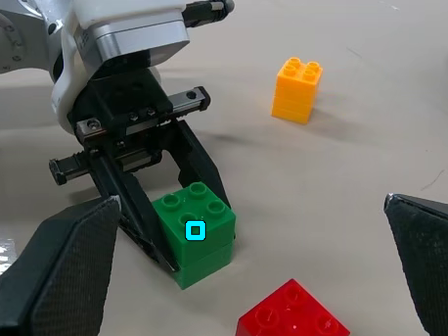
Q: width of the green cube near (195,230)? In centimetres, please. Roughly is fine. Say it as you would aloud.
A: Three centimetres.
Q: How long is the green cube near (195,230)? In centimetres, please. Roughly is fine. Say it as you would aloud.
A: Five centimetres.
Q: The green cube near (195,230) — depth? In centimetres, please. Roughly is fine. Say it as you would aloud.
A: Eighteen centimetres.
